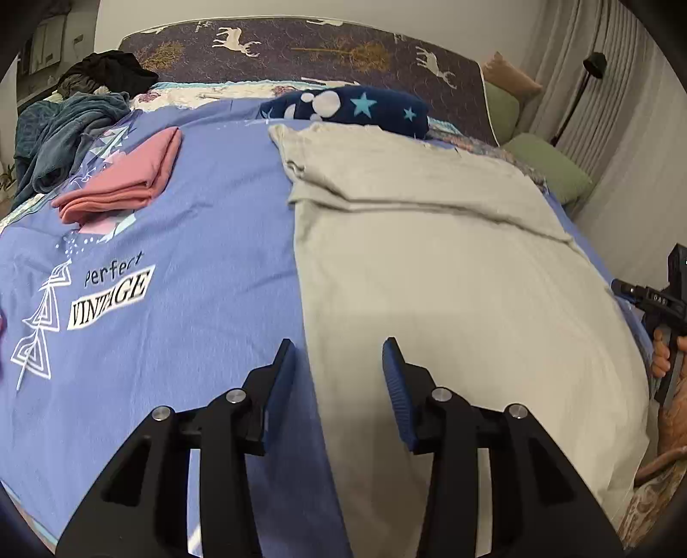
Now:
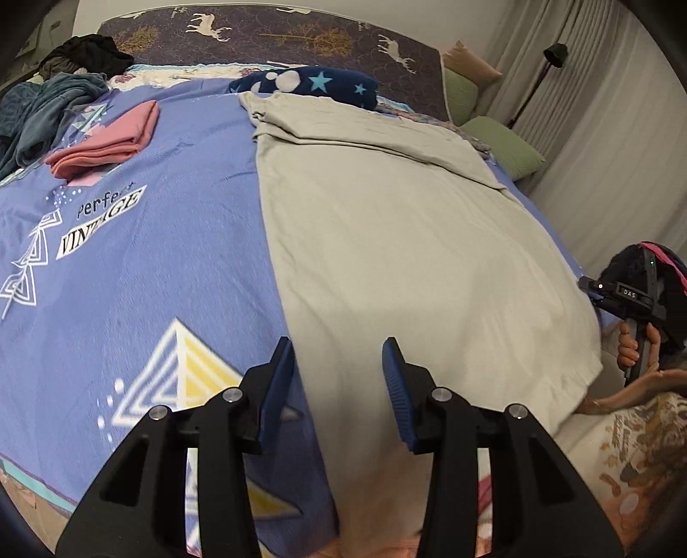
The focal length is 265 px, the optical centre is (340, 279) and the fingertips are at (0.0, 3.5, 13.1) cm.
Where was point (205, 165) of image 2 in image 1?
[225, 251]
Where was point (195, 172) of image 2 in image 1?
[212, 264]
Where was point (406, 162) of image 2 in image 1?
[476, 225]
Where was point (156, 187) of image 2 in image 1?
[164, 279]
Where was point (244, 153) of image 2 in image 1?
[278, 231]
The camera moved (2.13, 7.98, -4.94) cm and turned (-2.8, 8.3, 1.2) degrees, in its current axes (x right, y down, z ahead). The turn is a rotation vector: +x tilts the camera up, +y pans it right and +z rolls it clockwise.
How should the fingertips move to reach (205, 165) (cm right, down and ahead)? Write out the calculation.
In image 1: (225, 251)
Lens distortion: too large to triangulate
Depth by eye ≈ 20.5 cm
Right of the camera ≈ -12.5 cm
Down from the camera ≈ -10.5 cm
Offset = (right, down, depth) - fingertips = (-12.5, -10.5, 20.5) - (0.0, 3.5, 13.1) = (-12.5, -14.0, 7.4) cm
Would closing now pinch that exact spot? no
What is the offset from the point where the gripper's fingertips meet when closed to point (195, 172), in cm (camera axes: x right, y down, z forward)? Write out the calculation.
In image 1: (212, 264)
Lens distortion: too large to triangulate
Depth by eye ≈ 19.8 cm
Right of the camera ≈ -13.1 cm
Down from the camera ≈ -9.6 cm
Offset = (right, down, depth) - fingertips = (-13.1, -9.6, 19.8) - (0.0, 3.5, 13.1) = (-13.1, -13.1, 6.7) cm
Would closing now pinch that exact spot? no
